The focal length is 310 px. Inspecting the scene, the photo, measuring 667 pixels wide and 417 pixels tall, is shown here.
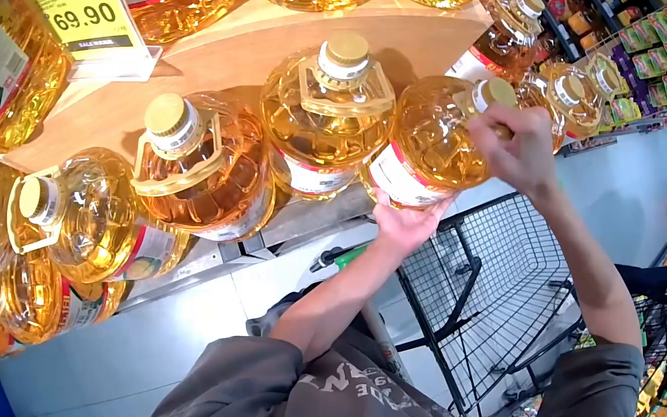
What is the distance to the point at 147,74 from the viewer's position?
0.287m

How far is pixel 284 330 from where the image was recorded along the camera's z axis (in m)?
0.374

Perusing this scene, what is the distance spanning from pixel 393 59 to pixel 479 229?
897 mm

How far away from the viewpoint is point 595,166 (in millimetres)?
1777

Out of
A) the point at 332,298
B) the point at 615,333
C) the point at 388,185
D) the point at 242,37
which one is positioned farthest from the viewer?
the point at 388,185

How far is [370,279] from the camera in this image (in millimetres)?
425

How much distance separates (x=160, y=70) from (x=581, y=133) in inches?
30.62

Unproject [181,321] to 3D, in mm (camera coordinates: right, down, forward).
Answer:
(-790, 542, 1357)

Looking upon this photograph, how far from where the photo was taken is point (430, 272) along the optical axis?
1069 mm

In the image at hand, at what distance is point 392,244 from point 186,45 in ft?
1.313

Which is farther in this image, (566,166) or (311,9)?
(566,166)

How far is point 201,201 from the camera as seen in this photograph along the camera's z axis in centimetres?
33.9

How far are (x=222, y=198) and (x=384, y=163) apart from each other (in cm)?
24.8

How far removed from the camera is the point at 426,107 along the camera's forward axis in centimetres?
37.5

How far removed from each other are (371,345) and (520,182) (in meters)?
0.417

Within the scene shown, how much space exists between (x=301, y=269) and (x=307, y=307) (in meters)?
0.985

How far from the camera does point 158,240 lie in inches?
15.63

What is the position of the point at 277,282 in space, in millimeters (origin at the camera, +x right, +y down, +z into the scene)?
(-259, 330, 1359)

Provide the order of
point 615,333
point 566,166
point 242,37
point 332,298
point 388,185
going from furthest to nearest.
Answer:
point 566,166 → point 388,185 → point 332,298 → point 242,37 → point 615,333

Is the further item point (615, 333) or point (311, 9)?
point (311, 9)

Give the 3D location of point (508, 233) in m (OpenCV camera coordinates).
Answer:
(0.714, 0.088, 1.113)

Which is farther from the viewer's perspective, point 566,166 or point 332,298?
point 566,166

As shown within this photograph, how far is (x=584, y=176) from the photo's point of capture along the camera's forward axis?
173.7 centimetres
